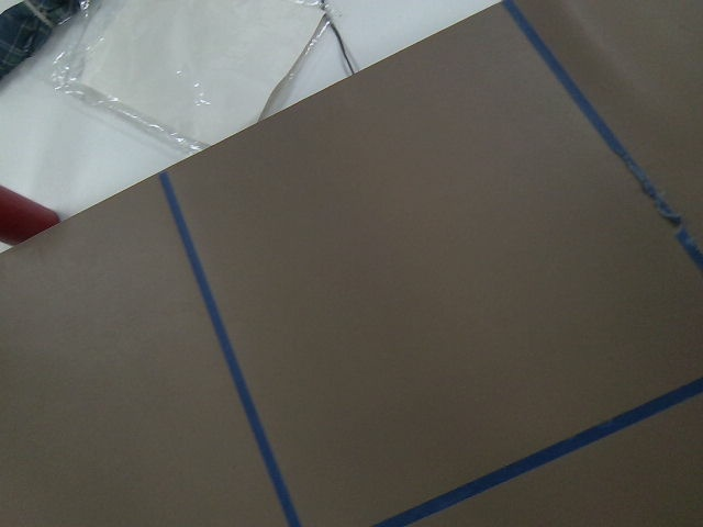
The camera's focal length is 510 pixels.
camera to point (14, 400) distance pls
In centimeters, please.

50.9

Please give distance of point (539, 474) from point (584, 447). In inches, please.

1.6

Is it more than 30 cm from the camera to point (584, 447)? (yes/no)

Yes.

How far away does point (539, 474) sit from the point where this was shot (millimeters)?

404

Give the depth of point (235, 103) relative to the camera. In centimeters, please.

64.0

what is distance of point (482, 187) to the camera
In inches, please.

18.7

